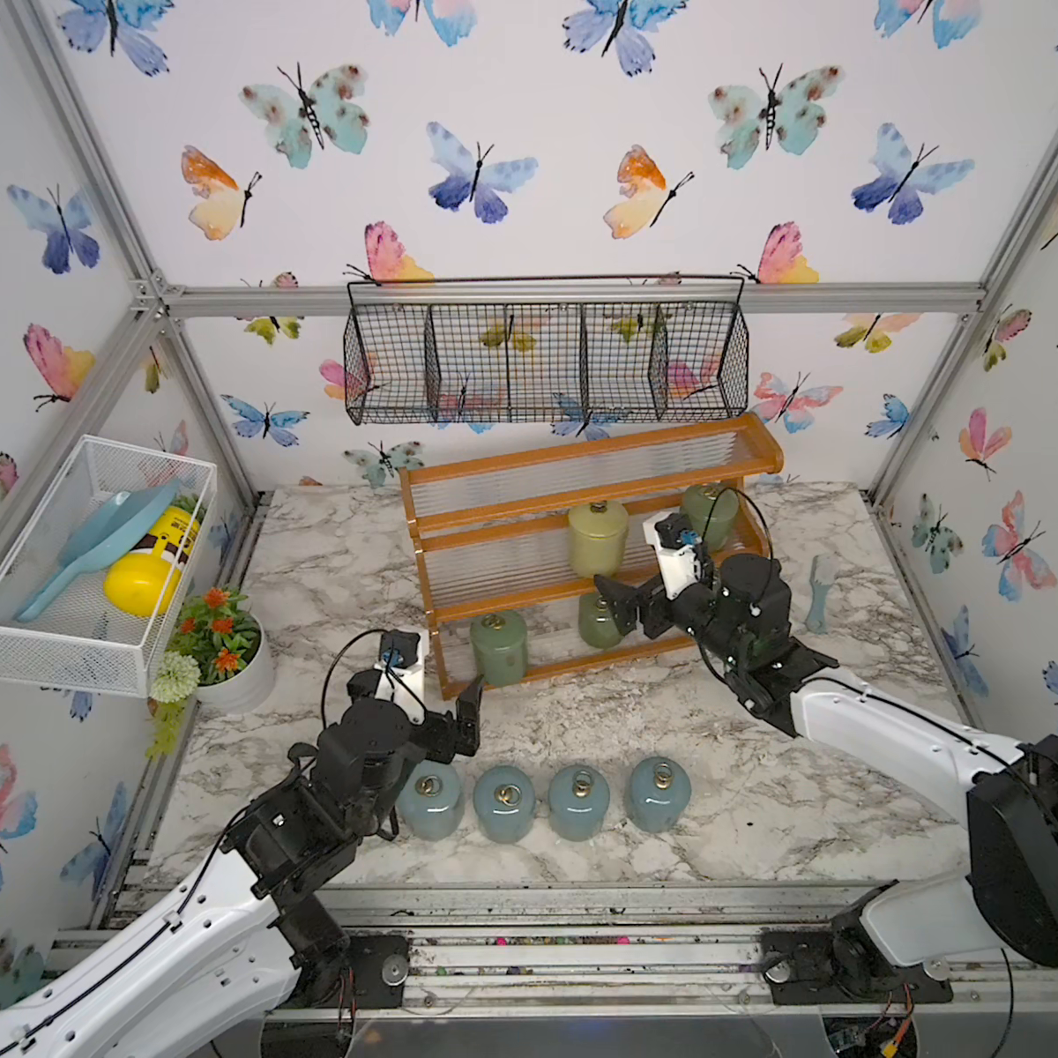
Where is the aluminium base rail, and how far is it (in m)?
(562, 947), 0.777 m
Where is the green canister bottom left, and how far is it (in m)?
(501, 637), 0.922 m
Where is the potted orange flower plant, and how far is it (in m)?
(219, 652), 0.868 m
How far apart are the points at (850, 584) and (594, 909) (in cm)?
66.7
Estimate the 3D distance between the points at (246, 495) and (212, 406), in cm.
19.2
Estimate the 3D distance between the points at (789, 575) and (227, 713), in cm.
91.0
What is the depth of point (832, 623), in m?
1.058
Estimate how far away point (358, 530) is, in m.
1.191
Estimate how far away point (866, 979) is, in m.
0.665
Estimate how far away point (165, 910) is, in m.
0.484
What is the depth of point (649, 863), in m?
0.835
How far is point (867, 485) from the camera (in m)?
1.265
